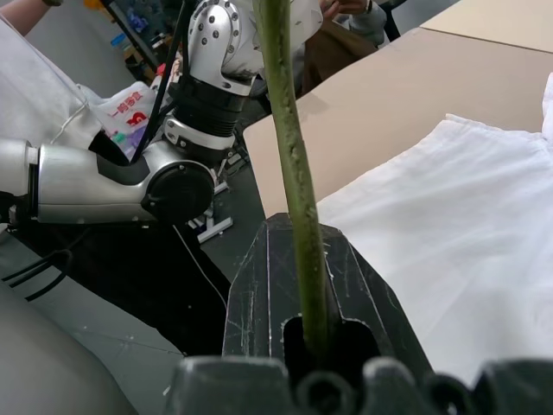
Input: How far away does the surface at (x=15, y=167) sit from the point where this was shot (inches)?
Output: It's roughly 10.2 inches from the lens.
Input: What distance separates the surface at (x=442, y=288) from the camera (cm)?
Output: Depth: 26.5 centimetres.
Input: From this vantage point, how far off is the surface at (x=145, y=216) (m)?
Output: 0.316 metres.
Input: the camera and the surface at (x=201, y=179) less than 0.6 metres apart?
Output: yes
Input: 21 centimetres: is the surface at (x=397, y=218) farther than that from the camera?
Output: yes
